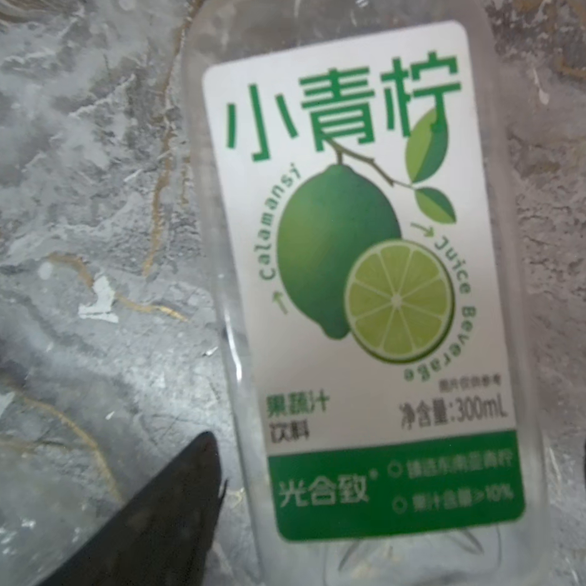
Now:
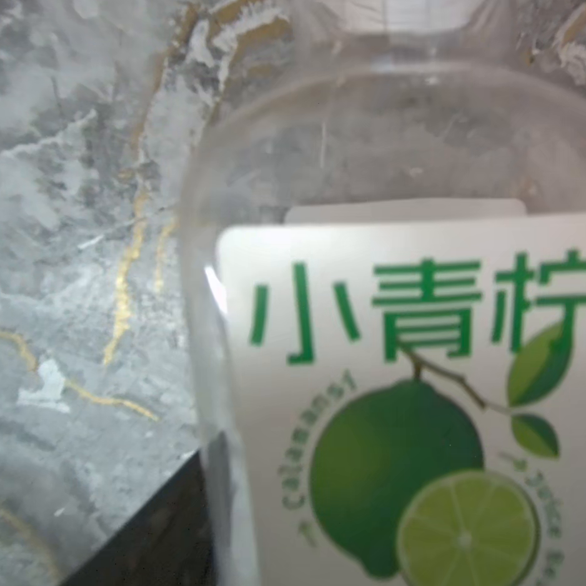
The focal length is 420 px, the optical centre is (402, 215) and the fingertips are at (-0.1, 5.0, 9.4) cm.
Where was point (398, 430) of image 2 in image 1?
[333, 207]
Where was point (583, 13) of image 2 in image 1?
out of view
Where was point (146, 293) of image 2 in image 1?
[174, 211]
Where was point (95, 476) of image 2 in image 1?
[138, 378]
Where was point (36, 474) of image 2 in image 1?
[91, 380]
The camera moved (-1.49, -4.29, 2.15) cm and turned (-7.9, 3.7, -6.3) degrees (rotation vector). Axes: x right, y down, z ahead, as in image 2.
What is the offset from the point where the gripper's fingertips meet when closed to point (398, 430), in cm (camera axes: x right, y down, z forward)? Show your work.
Match in image 1: (333, 207)
Lens distortion: small
Corrected for the turn = (333, 207) rotated by (7.9, -3.7, 6.3) degrees = (308, 139)
Shift in y = 139 - 430 = -291 px
Pixels from centre = 139 - 215 = -76 px
Depth = (focal length × move down - pixels from centre × move ahead) / shift = (420 × (-4.29) - (-76) × 2.15) / (-291) = (-1801.8 - (-163.4)) / (-291) = -1638.4 / (-291) = 5.6 cm
Right of the camera ≈ 0.0 cm
Down from the camera ≈ 2.7 cm
From the fingertips = (right, down, depth) - fingertips = (0.0, 2.7, 5.6) - (-0.1, 5.0, 9.4) = (0.1, -2.3, -3.8) cm
Would closing now pinch that exact spot? no
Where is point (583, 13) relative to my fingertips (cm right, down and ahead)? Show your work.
Match in image 1: out of view, so can't triangulate
Depth ≈ 8.8 cm
Right of the camera ≈ 3.9 cm
Down from the camera ≈ -4.0 cm
From the fingertips = (right, down, depth) - fingertips = (3.9, -4.0, 8.8) - (-0.1, 5.0, 9.4) = (4.0, -9.0, -0.6) cm
Would closing now pinch that exact spot? no
